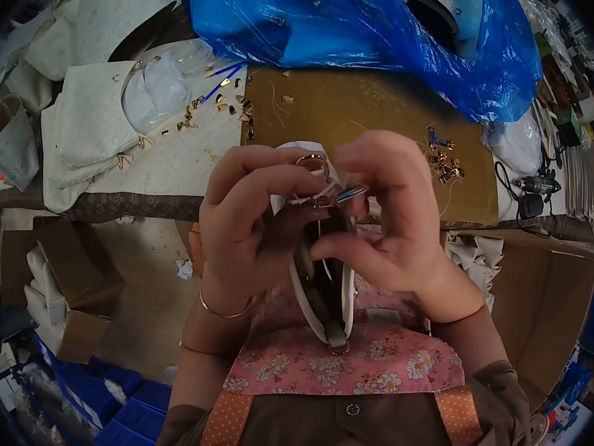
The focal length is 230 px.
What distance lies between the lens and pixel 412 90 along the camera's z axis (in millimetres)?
314

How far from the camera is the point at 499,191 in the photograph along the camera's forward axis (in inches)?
12.39

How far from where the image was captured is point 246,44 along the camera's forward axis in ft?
0.882

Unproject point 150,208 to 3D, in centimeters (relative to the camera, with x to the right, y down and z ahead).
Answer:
(-25.8, -2.7, 34.2)

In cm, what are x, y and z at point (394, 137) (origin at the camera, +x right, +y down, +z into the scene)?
(5.5, -4.8, 11.4)

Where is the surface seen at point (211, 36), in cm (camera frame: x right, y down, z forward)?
(-13.8, -30.4, 25.9)

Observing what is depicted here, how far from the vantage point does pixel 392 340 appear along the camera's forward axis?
0.199 metres

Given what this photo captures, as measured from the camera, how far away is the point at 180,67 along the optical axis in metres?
0.306

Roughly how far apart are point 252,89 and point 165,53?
0.205 meters

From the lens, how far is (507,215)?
1.043 feet

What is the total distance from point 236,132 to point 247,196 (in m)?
0.255

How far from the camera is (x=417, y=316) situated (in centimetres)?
30.2

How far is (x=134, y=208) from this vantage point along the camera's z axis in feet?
1.124

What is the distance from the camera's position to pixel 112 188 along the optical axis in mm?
323
